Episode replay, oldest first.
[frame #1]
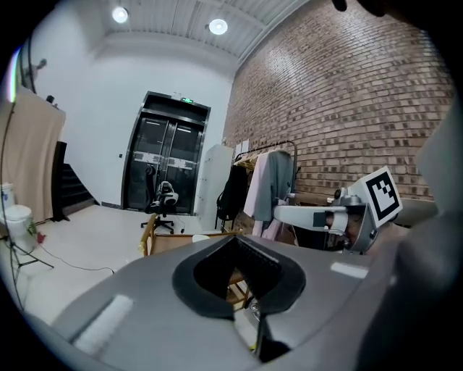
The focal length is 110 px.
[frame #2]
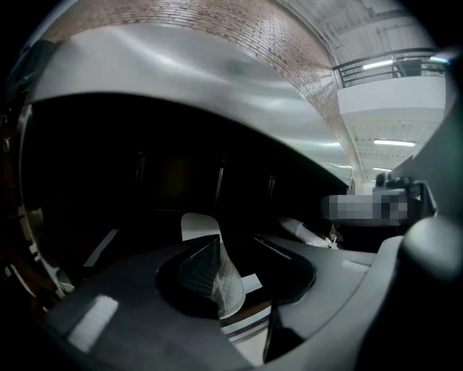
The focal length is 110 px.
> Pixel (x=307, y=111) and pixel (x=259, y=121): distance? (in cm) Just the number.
9
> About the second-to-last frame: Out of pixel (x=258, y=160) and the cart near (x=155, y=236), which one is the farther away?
pixel (x=258, y=160)
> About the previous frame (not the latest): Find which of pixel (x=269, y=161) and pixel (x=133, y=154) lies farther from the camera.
pixel (x=133, y=154)
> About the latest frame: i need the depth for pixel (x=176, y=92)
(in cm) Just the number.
6
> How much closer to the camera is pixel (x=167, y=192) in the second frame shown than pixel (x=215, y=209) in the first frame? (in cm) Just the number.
177
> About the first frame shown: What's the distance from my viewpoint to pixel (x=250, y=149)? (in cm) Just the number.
180
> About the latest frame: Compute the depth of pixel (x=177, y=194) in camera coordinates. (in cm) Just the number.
47
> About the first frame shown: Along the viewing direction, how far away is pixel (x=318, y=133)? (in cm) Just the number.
83
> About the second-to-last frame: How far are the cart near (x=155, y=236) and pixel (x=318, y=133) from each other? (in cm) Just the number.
157
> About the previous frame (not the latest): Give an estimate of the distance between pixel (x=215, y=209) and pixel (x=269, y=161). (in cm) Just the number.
173
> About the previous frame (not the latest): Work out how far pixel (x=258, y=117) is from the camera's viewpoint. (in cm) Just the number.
171
